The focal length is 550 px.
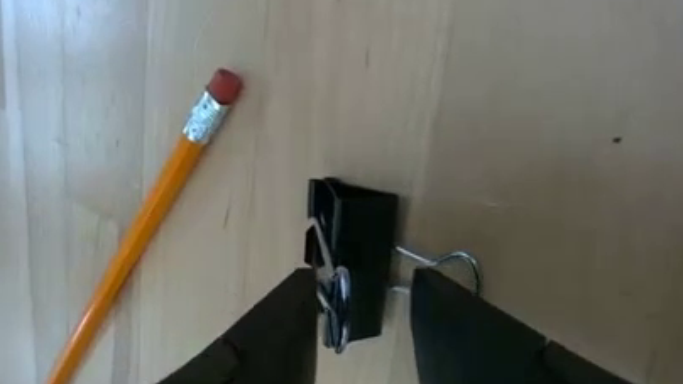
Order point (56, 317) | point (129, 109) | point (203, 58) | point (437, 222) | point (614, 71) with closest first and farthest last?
point (614, 71)
point (437, 222)
point (203, 58)
point (129, 109)
point (56, 317)

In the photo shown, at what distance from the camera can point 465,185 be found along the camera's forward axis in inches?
4.17

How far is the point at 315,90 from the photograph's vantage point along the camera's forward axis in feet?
0.402

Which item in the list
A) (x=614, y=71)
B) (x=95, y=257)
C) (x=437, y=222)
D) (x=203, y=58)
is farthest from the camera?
(x=95, y=257)

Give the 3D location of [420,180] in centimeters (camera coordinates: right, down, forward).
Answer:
(1.5, -0.2, 11.1)

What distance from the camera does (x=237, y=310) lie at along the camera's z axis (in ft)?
0.478

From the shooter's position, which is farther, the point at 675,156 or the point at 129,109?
the point at 129,109

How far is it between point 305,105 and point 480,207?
45mm

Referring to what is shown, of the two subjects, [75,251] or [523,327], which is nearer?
[523,327]

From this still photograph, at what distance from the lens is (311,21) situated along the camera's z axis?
0.396 feet

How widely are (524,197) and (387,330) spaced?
42 mm

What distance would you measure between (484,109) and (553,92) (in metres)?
0.012

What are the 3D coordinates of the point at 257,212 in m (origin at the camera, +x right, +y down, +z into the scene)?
(-0.021, 0.005, 0.137)

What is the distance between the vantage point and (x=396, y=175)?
0.373 ft

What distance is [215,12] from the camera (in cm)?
13.7

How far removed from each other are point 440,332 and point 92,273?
5.74 inches

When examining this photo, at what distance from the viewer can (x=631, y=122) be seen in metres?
0.089

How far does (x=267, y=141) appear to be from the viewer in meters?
0.132

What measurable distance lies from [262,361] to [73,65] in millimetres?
150

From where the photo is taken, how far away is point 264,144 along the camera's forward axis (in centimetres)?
13.3

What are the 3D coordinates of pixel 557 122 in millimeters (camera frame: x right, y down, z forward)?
(36, -12, 96)

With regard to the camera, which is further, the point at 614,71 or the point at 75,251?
the point at 75,251

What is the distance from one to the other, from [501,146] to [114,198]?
0.411 ft
